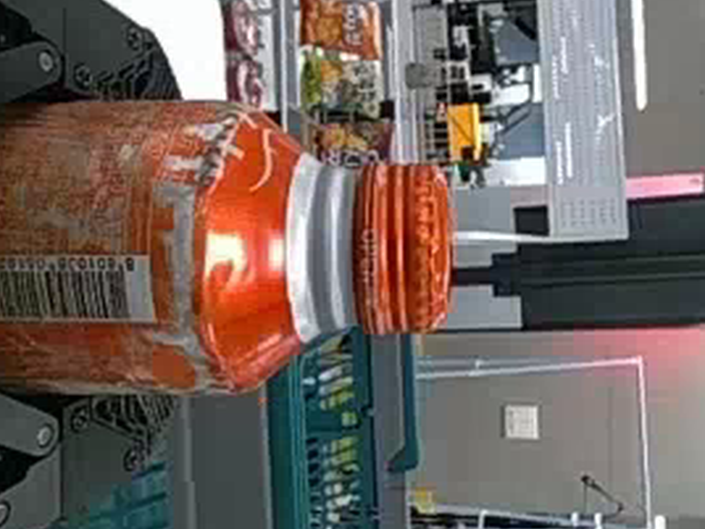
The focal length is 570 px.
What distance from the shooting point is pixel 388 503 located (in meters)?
0.531

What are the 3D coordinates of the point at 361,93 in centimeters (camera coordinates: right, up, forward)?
(2.7, 46.0, 152.2)

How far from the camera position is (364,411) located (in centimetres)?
53.4

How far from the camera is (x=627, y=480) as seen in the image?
2067mm

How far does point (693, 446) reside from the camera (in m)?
2.019

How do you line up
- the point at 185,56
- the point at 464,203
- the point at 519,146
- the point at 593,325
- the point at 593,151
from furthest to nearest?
the point at 519,146, the point at 464,203, the point at 593,325, the point at 593,151, the point at 185,56

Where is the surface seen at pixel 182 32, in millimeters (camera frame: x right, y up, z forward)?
(-187, 258, 638)

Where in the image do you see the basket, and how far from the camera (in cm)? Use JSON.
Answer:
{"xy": [324, 459], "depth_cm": 54.9}

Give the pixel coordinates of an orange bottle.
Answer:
(245,251)

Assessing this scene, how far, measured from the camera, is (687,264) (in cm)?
131.6

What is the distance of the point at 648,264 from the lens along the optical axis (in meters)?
1.342

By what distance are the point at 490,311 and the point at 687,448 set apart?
87.4 centimetres

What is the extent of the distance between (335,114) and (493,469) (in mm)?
1514

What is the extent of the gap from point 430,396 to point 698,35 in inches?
148.63

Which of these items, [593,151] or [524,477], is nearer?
[593,151]

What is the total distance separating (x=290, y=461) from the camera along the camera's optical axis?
0.800 ft

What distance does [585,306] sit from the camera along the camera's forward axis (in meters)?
1.470

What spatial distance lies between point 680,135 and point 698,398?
3.207 meters

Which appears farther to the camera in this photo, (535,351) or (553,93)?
(535,351)
